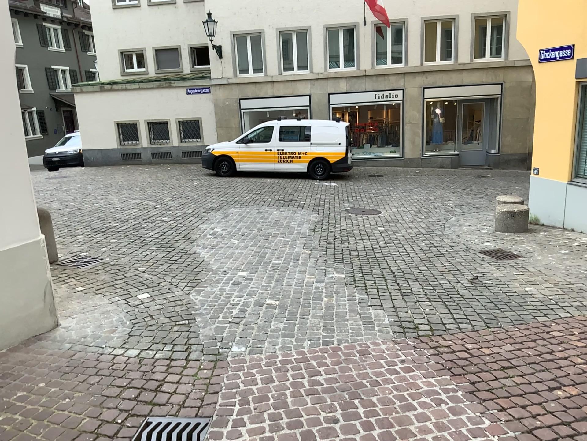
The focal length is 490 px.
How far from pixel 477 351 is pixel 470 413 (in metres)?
0.87

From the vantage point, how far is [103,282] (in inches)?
194

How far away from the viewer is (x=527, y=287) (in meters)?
4.89

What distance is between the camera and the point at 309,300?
4.54 meters

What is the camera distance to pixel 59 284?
4.85m

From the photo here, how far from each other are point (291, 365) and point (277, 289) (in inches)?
59.5

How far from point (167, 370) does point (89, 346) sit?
723 mm

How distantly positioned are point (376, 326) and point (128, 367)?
1940mm

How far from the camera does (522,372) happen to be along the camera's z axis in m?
3.21

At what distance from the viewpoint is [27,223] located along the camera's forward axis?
3.69 meters

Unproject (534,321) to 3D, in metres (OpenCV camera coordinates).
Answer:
(2.06, 0.84, 4.09)

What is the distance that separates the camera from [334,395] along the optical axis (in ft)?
9.64

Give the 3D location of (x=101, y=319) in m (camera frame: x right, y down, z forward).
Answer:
(-1.56, 0.82, 4.07)

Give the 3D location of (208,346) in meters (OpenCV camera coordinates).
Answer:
(-0.59, 0.94, 3.63)

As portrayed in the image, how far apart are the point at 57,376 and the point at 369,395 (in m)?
1.99

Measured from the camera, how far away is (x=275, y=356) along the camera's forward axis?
3.50 metres

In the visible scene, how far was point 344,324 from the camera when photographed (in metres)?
4.06
